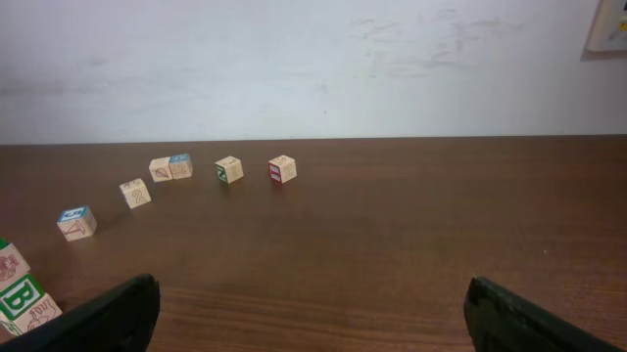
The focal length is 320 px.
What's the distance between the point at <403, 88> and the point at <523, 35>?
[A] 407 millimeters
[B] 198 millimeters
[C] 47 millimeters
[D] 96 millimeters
B
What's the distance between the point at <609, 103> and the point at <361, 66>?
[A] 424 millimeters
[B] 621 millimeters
A
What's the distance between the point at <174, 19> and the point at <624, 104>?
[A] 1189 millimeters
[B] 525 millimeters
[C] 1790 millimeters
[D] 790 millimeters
D
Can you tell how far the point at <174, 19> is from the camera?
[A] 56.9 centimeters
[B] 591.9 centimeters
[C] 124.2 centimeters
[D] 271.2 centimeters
A
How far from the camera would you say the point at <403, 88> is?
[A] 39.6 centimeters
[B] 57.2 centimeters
B
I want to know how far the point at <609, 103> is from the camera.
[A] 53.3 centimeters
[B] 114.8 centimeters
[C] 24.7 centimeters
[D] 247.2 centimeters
A
